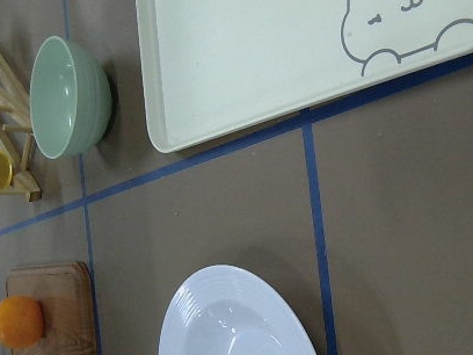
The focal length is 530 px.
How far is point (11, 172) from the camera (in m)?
0.79
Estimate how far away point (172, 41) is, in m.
0.52
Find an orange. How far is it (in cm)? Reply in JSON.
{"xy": [16, 316], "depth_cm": 74.4}
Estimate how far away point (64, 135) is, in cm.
64.4
